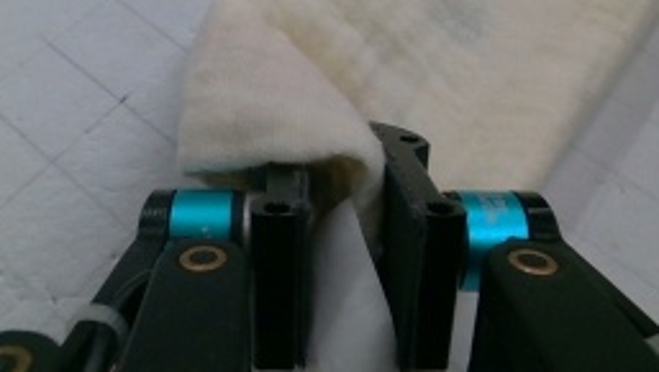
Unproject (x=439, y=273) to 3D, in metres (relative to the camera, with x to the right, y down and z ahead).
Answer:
(0.015, 0.012, 0.077)

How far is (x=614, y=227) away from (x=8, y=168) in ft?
0.424

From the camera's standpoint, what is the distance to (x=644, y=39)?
5.97 inches

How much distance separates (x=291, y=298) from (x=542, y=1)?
93 millimetres

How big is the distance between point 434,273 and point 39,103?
0.092m

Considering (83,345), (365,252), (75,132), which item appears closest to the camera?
(83,345)

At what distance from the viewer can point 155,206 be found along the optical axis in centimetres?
7.9

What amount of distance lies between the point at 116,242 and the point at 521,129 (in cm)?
7.9

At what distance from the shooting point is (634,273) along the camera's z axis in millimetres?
123

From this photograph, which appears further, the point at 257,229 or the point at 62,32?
the point at 62,32

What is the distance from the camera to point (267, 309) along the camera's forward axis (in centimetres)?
7.8

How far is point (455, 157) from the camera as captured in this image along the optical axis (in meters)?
0.102

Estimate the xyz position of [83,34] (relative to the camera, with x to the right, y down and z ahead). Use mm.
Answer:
(-59, -36, 125)

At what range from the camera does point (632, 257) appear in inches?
4.89

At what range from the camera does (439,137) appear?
0.102 meters

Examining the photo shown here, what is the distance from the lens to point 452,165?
101 mm

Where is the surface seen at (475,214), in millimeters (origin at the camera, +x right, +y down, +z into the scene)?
(20, 4, 81)

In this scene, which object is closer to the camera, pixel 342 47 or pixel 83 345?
pixel 83 345

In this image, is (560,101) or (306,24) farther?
(560,101)

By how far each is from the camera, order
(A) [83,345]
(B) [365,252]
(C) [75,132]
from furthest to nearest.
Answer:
(C) [75,132]
(B) [365,252]
(A) [83,345]

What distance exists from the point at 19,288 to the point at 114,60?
0.178 ft

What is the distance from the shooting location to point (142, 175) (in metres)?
0.114
